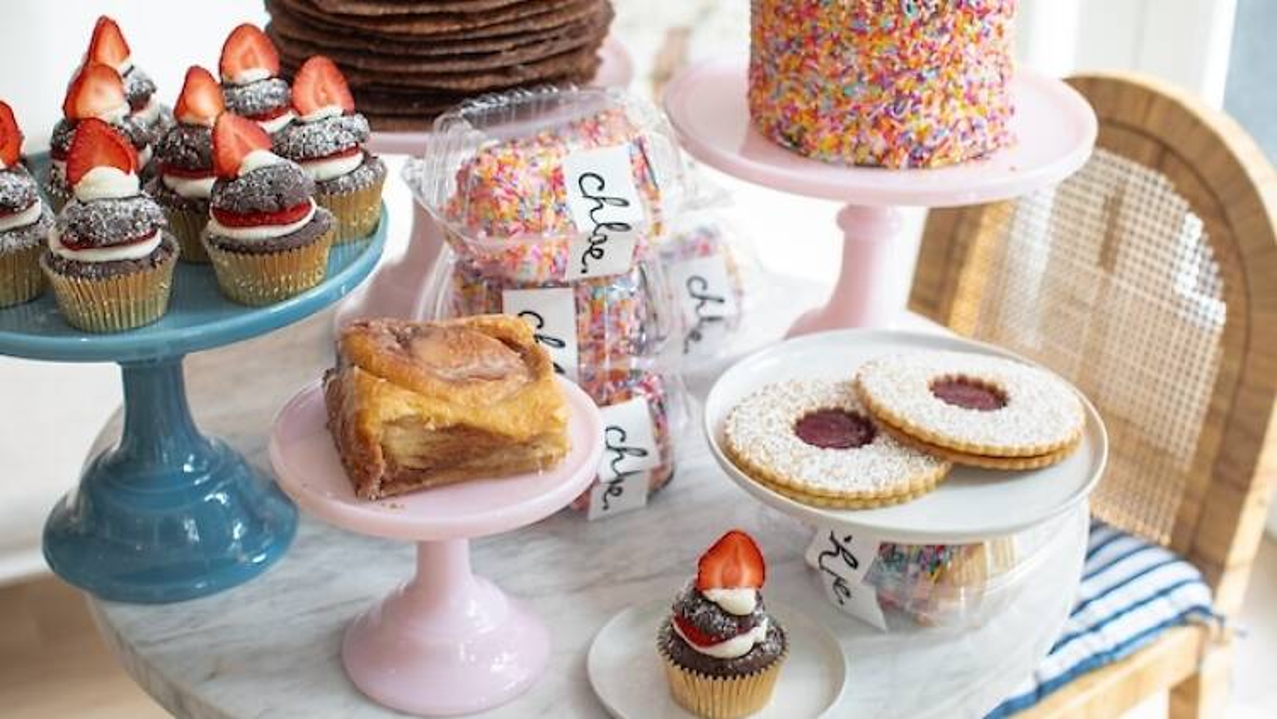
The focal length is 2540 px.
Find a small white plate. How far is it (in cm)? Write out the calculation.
Location: (957, 493)
Edge pixels: (719, 380), (1073, 506)
Size in pixels = √((1073 - 719)² + (506 - 380)²) = 376 px
Actual size ≈ 19.6 cm
Depth = focal length × actual size / size in pixels = 2540 × 19.6 / 376 = 132.4 cm
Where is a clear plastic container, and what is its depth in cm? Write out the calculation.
Location: (552, 183)
Edge pixels: (409, 183), (688, 183)
Size in pixels = 688 - 409 = 279 px
Actual size ≈ 15.3 cm
Depth = focal length × actual size / size in pixels = 2540 × 15.3 / 279 = 139.3 cm
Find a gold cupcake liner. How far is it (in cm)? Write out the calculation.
Location: (113, 297)
Edge pixels: (58, 302), (171, 290)
Size in pixels = √((171 - 58)² + (302 - 290)²) = 114 px
Actual size ≈ 5.7 cm
Depth = focal length × actual size / size in pixels = 2540 × 5.7 / 114 = 127.0 cm
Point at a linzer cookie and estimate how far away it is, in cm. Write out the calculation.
Location: (974, 408)
Edge pixels: (857, 384), (1082, 430)
Size in pixels = √((1082 - 857)² + (430 - 384)²) = 230 px
Actual size ≈ 12.3 cm
Depth = focal length × actual size / size in pixels = 2540 × 12.3 / 230 = 135.8 cm
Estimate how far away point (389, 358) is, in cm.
126.7
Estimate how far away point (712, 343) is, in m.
1.623
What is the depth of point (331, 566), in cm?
141.9
